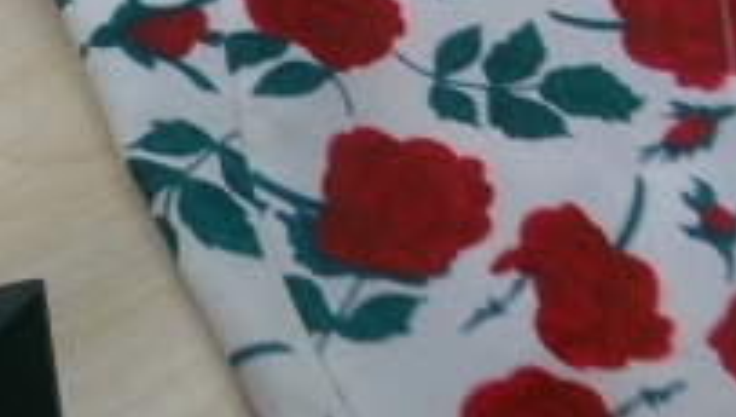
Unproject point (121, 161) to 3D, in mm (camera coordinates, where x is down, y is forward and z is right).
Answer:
(-9, 146, -46)

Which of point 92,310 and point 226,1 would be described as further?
point 226,1

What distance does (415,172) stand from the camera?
0.143m

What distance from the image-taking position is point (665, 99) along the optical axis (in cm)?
15.7

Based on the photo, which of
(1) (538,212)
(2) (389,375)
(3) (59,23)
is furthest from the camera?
(3) (59,23)

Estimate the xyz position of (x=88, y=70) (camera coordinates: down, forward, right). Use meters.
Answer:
(-0.026, 0.147, -0.052)

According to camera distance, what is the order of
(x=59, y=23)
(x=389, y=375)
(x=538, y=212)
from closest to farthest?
(x=389, y=375), (x=538, y=212), (x=59, y=23)

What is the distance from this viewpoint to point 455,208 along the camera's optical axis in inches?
5.46

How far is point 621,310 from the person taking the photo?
13.2 cm

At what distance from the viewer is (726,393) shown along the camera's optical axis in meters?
0.126

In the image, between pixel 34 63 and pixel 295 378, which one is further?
pixel 34 63

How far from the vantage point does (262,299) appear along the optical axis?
0.123 metres

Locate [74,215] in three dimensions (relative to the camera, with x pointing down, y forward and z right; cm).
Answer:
(0.1, 13.9, -5.2)

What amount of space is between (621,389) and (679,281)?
0.026m

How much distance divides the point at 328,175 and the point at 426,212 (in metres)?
0.018

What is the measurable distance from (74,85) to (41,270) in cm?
4.2

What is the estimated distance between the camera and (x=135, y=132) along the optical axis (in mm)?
140

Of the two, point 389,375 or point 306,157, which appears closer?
point 389,375

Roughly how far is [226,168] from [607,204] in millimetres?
68

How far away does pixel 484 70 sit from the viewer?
0.527 feet

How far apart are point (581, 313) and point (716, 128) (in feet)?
0.168

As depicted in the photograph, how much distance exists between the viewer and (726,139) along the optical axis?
5.96 inches

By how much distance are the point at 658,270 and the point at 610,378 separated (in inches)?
0.99
